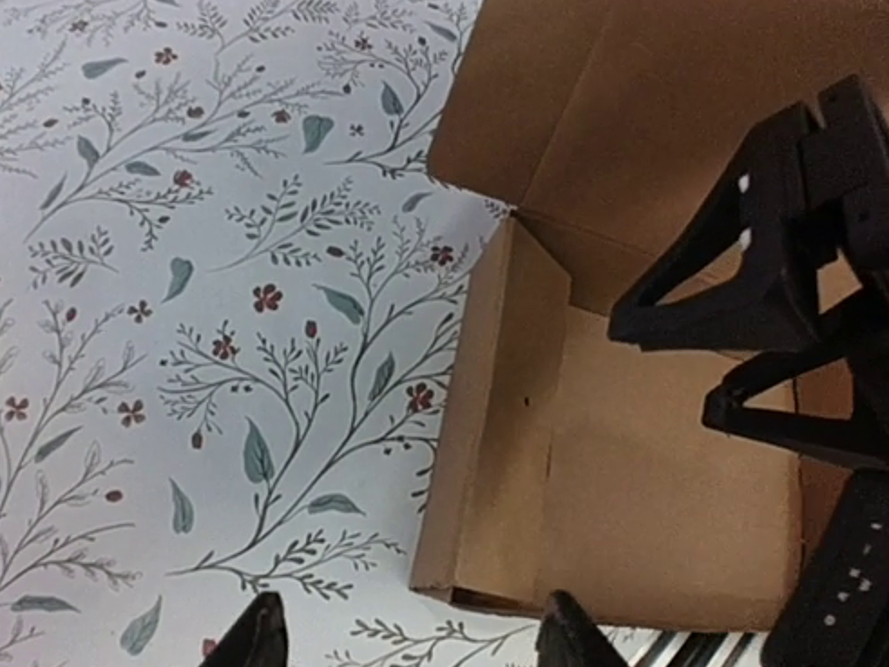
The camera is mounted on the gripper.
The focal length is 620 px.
Euclidean distance to the brown corrugated-cardboard paper box located at 661,13 from fingertips:
9.7 in
